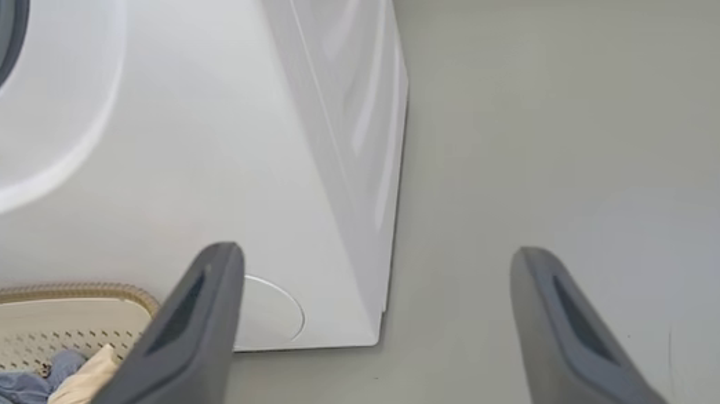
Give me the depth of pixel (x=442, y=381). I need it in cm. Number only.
56.3
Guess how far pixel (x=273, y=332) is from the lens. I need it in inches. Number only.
22.8
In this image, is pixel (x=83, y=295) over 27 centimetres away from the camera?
Yes
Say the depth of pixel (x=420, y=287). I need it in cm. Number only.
64.1
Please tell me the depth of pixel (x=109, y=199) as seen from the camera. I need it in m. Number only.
0.488
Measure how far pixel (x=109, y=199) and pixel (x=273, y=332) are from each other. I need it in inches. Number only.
7.1
